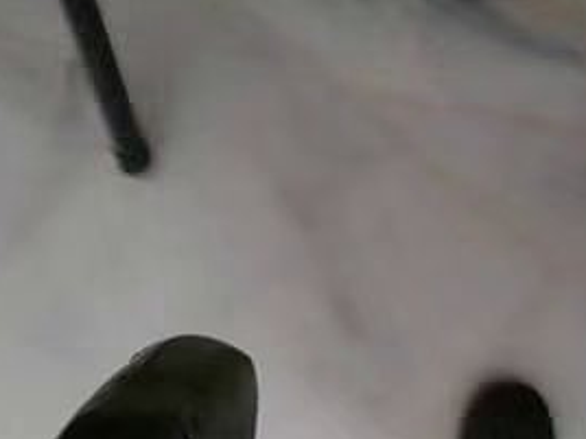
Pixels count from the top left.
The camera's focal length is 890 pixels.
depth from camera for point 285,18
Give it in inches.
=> 25.6 inches.
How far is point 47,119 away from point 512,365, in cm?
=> About 36.7 centimetres apart.
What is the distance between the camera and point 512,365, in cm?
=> It's about 59.8 centimetres away.
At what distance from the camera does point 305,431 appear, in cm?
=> About 62.0 centimetres from the camera.
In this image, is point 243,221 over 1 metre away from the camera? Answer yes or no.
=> No.
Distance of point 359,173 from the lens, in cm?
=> Roughly 62.8 centimetres from the viewpoint.
